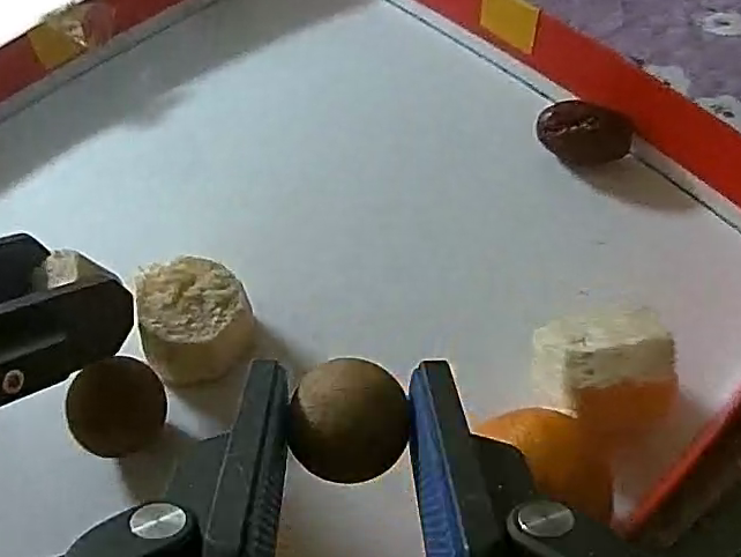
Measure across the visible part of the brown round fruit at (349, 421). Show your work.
Physical size ≈ 2.1 cm
Endpoints: (349, 357), (349, 484)
Size in the image = 484 − 357 = 127 px
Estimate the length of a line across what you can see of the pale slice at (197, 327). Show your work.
Physical size ≈ 3.2 cm
Endpoints: (177, 256), (213, 382)
Size in the image = √((213 − 177)² + (382 − 256)²) = 131 px
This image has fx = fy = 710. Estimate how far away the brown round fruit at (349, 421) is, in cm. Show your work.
Distance from the camera = focal length × physical size / size in the image = 710 × 2.1 / 127 = 11.7 cm
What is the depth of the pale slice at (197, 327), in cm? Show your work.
Distance from the camera = focal length × physical size / size in the image = 710 × 3.2 / 131 = 17.3 cm
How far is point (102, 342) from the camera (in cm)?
14.0
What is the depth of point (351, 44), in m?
0.257
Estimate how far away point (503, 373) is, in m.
0.163
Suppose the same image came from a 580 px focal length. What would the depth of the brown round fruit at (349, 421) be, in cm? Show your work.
Distance from the camera = focal length × physical size / size in the image = 580 × 2.1 / 127 = 9.6 cm
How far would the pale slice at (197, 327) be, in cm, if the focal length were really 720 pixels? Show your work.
Distance from the camera = focal length × physical size / size in the image = 720 × 3.2 / 131 = 17.6 cm
